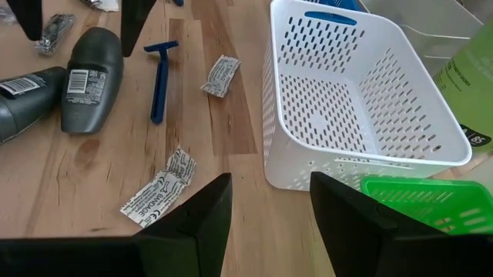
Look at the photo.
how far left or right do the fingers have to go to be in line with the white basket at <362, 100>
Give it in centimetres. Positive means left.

-12.8

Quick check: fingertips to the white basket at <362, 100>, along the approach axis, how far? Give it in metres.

0.217

